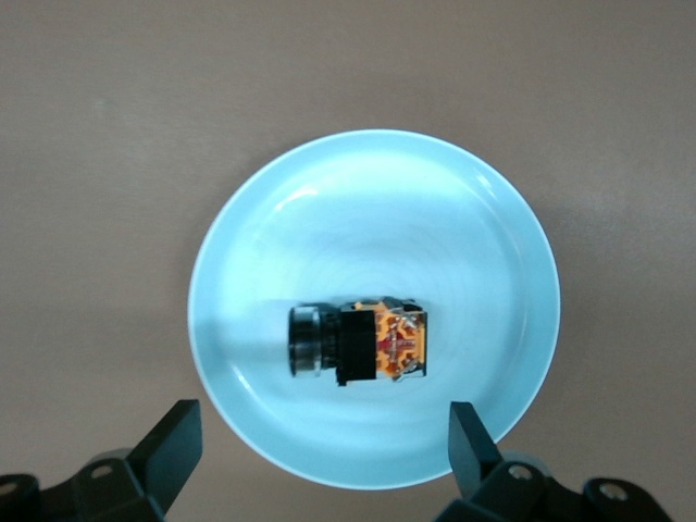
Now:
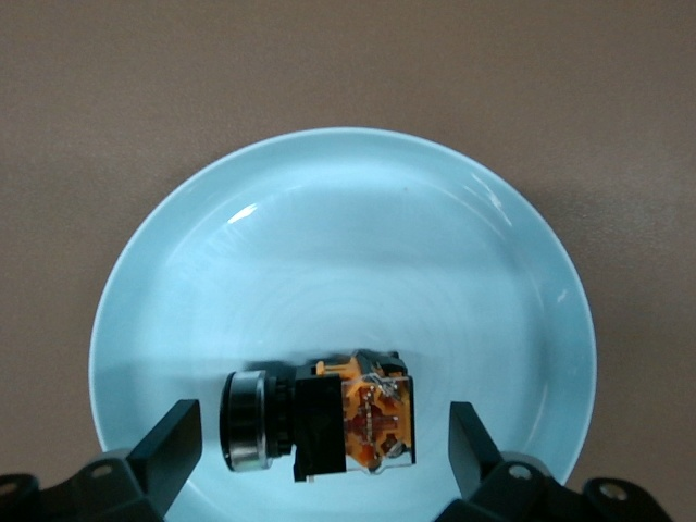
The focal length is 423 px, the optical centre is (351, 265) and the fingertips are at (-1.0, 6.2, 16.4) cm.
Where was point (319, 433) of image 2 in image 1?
[357, 351]
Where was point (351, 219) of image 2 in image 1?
[384, 198]
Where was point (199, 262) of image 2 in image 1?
[268, 225]
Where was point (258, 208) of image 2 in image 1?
[315, 186]
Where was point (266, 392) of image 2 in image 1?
[321, 321]
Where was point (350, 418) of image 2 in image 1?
[381, 340]
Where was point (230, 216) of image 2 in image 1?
[293, 191]
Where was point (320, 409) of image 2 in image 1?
[359, 334]
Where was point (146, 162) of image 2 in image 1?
[232, 148]
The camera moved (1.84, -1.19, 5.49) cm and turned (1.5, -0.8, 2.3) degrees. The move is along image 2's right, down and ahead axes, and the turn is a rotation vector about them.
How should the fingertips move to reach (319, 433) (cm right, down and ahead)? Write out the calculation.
Match in image 1: (357, 351)
Lens distortion: small
Corrected for the turn = (357, 351) rotated by (-1.5, 0.8, -2.3) degrees = (367, 362)
Parallax in y = 362 - 433 = -71 px
Pixels from centre = 362 - 265 = 97 px
Depth = (focal length · move down - pixels from centre · move ahead) / parallax = (423 · (-1.19) - 97 · 5.49) / (-71) = (-503.37 - 532.53) / (-71) = -1035.9 / (-71) = 14.6 cm
Right of the camera = (x - centre x) · depth / focal length = (319 - 351) · 14.6 / 423 = -1.1 cm
Down from the camera = (y - centre y) · depth / focal length = (433 - 265) · 14.6 / 423 = 5.8 cm
From the fingertips = (right, down, depth) - fingertips = (-1.1, 5.8, 14.6) - (-1.0, 6.2, 16.4) = (-0.1, -0.4, -1.8) cm
Is that point where the fingertips would close? yes
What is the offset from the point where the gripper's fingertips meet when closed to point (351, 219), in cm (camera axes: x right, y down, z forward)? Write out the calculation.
Match in image 1: (384, 198)
Lens distortion: small
Corrected for the turn = (384, 198) rotated by (-1.5, 0.8, -2.3) degrees = (387, 208)
Parallax in x = 387 - 351 = 36 px
Pixels from centre = 387 - 351 = 36 px
Depth = (focal length · move right - pixels from centre · move ahead) / parallax = (423 · 1.84 - 36 · 5.49) / 36 = (778.32 - 197.64) / 36 = 580.68 / 36 = 16.1 cm
Right of the camera = (x - centre x) · depth / focal length = (351 - 351) · 16.1 / 423 = 0.0 cm
Down from the camera = (y - centre y) · depth / focal length = (219 - 265) · 16.1 / 423 = -1.8 cm
From the fingertips = (right, down, depth) - fingertips = (0.0, -1.8, 16.1) - (-1.0, 6.2, 16.4) = (1.0, -8.0, -0.3) cm
Is that point where the fingertips would close? no
